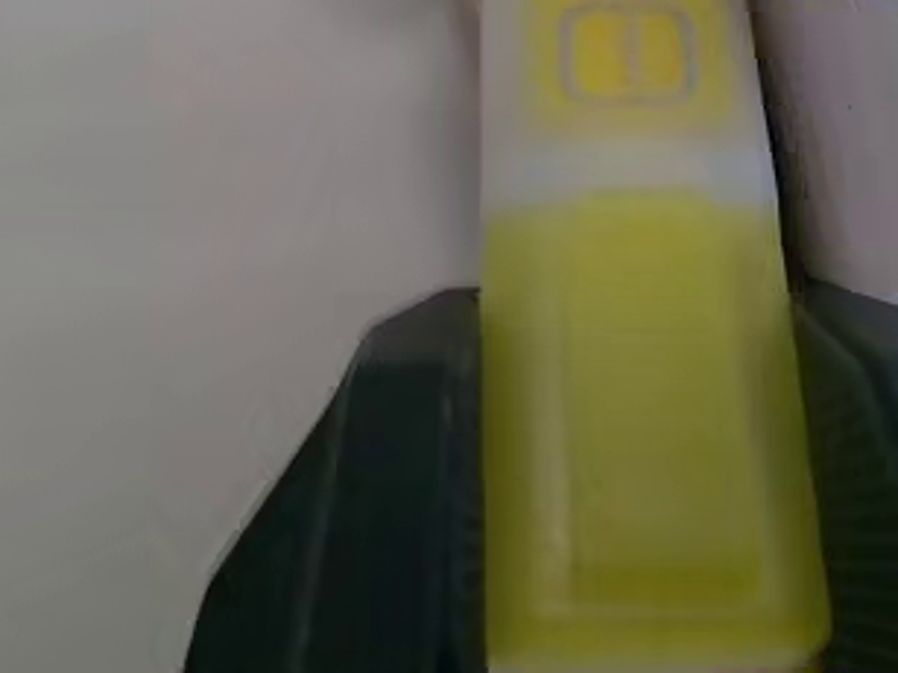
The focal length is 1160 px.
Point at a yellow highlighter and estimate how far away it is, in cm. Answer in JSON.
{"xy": [650, 507], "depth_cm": 8.0}
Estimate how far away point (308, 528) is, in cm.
6.6
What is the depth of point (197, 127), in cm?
13.8
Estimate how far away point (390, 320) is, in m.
0.089
